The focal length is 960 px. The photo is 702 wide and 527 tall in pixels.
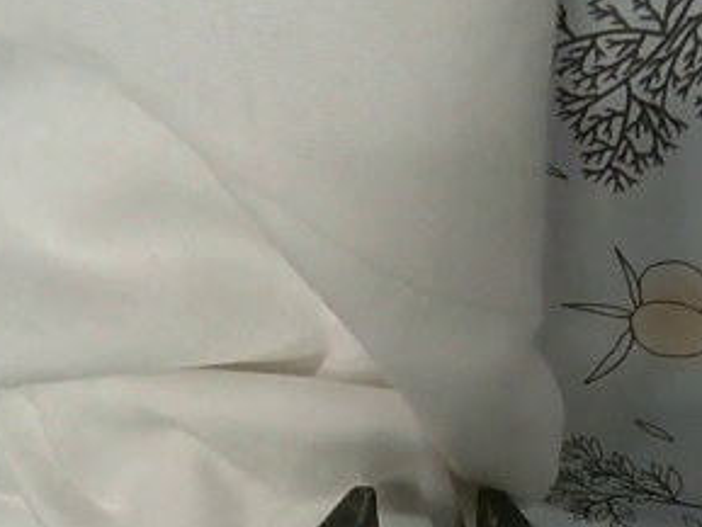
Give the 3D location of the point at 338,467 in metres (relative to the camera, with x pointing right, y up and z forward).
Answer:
(-0.002, -0.035, 0.163)

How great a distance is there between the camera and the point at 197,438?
174mm

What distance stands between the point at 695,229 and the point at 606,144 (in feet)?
0.050

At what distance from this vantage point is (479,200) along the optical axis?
0.125 metres

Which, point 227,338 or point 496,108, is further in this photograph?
point 227,338

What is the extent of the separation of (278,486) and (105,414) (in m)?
0.035

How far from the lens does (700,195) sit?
11.3 centimetres

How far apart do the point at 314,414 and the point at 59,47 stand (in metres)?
0.067

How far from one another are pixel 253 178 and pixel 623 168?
0.160 feet

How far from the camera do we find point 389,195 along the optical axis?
0.412 feet

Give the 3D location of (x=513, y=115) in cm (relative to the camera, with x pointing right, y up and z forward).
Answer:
(2.0, 1.8, 11.8)

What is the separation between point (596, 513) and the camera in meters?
0.145

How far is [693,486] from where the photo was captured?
13.4cm

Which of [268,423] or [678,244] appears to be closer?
[678,244]

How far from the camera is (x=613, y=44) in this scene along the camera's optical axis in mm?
109

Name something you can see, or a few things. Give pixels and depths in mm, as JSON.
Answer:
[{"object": "shirt", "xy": [496, 423], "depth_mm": 143}]

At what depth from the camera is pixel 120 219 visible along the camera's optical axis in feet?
0.506
